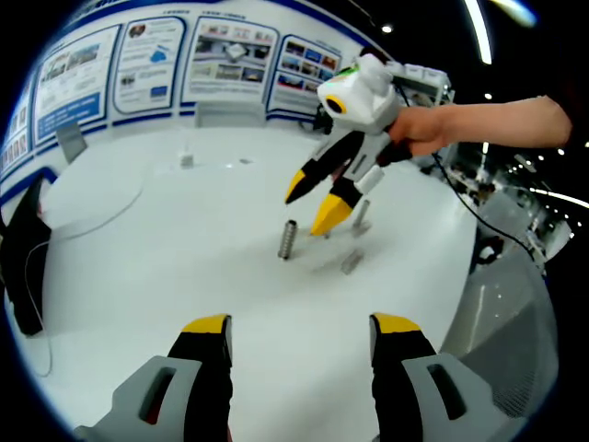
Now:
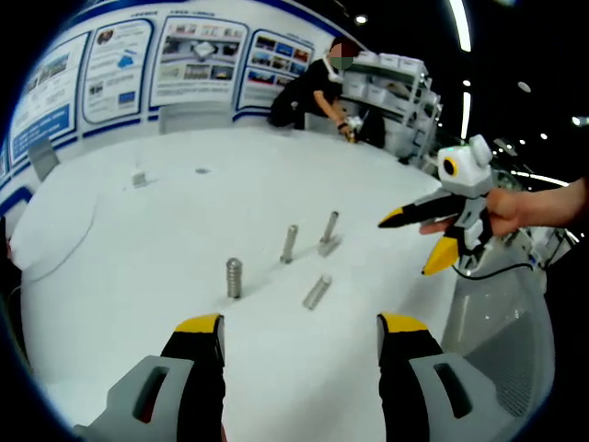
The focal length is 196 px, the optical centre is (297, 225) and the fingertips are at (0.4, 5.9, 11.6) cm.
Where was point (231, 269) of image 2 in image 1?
[288, 229]
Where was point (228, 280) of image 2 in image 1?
[283, 239]
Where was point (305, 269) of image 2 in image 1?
[341, 244]
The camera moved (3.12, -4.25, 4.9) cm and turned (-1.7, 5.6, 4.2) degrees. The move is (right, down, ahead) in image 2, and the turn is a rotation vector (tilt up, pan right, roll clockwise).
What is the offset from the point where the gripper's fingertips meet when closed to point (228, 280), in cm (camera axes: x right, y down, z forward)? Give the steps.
Match in image 1: (283, 239)
Lens distortion: too large to triangulate
Estimated depth ≈ 18.2 cm
Right of the camera ≈ -6.9 cm
Down from the camera ≈ 5.5 cm
Offset = (right, down, depth) - fingertips = (-6.9, 5.5, 18.2) - (0.4, 5.9, 11.6) = (-7.3, -0.4, 6.6) cm
Is that point where the fingertips would close? no
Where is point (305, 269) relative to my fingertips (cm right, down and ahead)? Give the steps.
Match in image 1: (341, 244)
Lens distortion: small
Corrected for the turn = (341, 244) rotated by (1.7, -5.6, -4.2) degrees = (322, 235)
Parallax in y = 235 - 269 = -34 px
Pixels from centre = 235 - 225 = 10 px
Depth = (focal length * move down - pixels from centre * move ahead) / parallax = (196 * (-4.25) - 10 * 4.9) / (-34) = (-833 - 49) / (-34) = -882 / (-34) = 25.9 cm
Right of the camera = (x - centre x) * depth / focal length = (305 - 297) * 25.9 / 196 = 1.1 cm
Down from the camera = (y - centre y) * depth / focal length = (269 - 225) * 25.9 / 196 = 5.8 cm
Offset = (right, down, depth) - fingertips = (1.1, 5.8, 25.9) - (0.4, 5.9, 11.6) = (0.7, -0.1, 14.3) cm
Is that point where the fingertips would close? no
